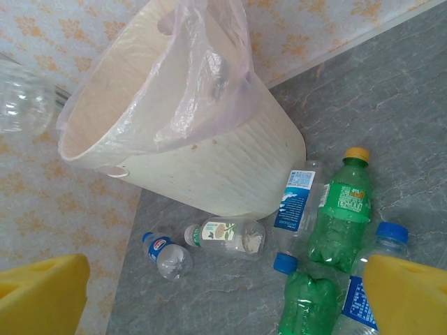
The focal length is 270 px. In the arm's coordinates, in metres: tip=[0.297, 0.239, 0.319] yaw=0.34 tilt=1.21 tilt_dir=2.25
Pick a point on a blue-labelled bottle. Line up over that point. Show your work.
Blue-labelled bottle: at (360, 301)
Spot straight below the gripper: (423, 329)
Offset right in the picture ≈ -0.035 m
Offset up in the picture ≈ 0.023 m
Picture right, in the arm's axes = (cos(yaw), sin(yaw)) = (cos(0.34), sin(0.34)) = (0.943, 0.333)
Picture up, in the arm's axes = (-sin(yaw), cos(yaw)) = (-0.333, 0.943)
Move = offset right × picture right + offset up × picture up = -0.035 × (0.943, 0.333) + 0.023 × (-0.333, 0.943) = (-0.041, 0.010) m
Target = tip + move = (0.297, 0.239) + (-0.041, 0.010) = (0.256, 0.249) m
Distance to move = √((-0.041)² + 0.010²) = 0.042 m
Lined up to begin with (within 0.02 m)? 0.042 ≥ 0.02, so no
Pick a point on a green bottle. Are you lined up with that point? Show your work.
Green bottle: at (308, 310)
Spot straight below the gripper: (423, 329)
Offset right in the picture ≈ -0.095 m
Offset up in the picture ≈ 0.021 m
Picture right, in the arm's axes = (cos(yaw), sin(yaw)) = (cos(0.34), sin(0.34)) = (0.943, 0.333)
Picture up, in the arm's axes = (-sin(yaw), cos(yaw)) = (-0.333, 0.943)
Move = offset right × picture right + offset up × picture up = -0.095 × (0.943, 0.333) + 0.021 × (-0.333, 0.943) = (-0.097, -0.012) m
Target = tip + move = (0.297, 0.239) + (-0.097, -0.012) = (0.200, 0.227) m
Distance to move = √((-0.097)² + (-0.012)²) = 0.098 m
Lined up (within 0.02 m)? 0.098 ≥ 0.02, so no
